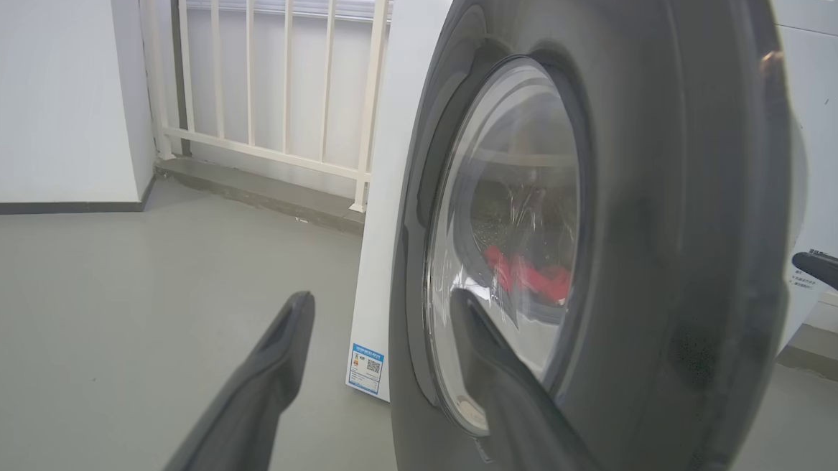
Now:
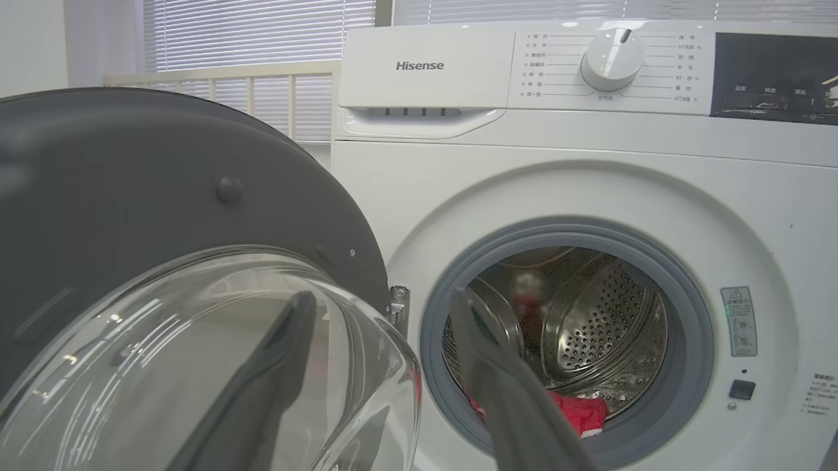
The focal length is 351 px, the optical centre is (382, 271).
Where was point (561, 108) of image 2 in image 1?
out of view
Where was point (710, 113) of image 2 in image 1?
out of view
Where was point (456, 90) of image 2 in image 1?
out of view
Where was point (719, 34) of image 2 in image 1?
out of view
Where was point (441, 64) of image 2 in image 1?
out of view
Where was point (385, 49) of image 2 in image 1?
out of view
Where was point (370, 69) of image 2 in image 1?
out of view
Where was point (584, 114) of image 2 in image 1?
out of view
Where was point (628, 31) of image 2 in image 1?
out of view
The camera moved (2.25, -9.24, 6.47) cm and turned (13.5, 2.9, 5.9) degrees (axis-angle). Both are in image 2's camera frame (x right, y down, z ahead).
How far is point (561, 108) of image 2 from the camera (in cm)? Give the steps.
Match in image 1: out of view, so can't triangulate
Depth ≈ 36.3 cm
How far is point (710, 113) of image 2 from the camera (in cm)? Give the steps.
Match in image 1: out of view, so can't triangulate
Depth ≈ 32.7 cm
